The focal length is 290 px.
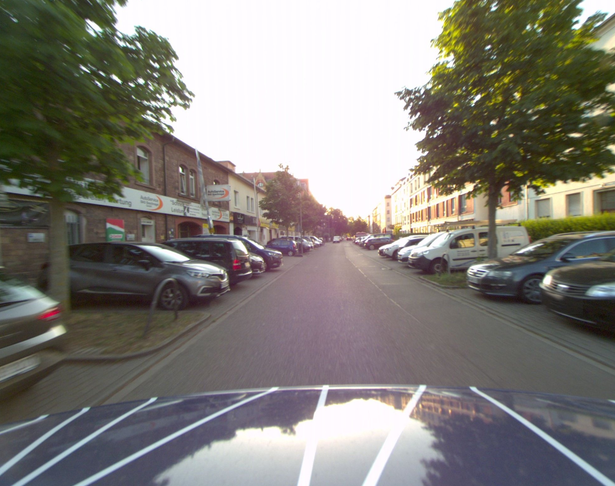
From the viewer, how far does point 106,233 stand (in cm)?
1331

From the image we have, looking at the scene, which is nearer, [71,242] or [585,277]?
[585,277]

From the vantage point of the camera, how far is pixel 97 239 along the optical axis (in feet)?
42.5

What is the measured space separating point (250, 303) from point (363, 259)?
1502cm

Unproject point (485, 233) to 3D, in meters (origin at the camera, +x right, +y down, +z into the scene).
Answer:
(6.95, -0.36, 10.71)

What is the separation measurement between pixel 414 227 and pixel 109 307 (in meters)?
64.3

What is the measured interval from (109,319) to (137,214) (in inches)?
412

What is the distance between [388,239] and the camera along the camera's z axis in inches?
1340

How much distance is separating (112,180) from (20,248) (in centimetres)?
770

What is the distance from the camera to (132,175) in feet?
20.0

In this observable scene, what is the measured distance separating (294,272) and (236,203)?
55.2 feet

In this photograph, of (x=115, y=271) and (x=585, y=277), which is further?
(x=115, y=271)

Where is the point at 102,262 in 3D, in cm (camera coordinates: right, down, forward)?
(-524, 50, 774)

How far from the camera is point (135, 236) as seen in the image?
49.7 feet

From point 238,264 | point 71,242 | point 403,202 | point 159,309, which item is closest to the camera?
point 159,309

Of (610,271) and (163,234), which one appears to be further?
(163,234)

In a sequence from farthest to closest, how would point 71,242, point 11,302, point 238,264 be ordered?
1. point 71,242
2. point 238,264
3. point 11,302

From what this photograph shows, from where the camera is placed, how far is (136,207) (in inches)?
587

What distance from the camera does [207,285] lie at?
6687mm

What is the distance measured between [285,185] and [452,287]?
22646 millimetres

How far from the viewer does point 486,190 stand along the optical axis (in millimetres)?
10704

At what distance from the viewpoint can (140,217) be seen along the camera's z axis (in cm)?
1552

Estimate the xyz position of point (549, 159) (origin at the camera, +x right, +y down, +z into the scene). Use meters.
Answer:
(6.51, -2.24, 7.27)
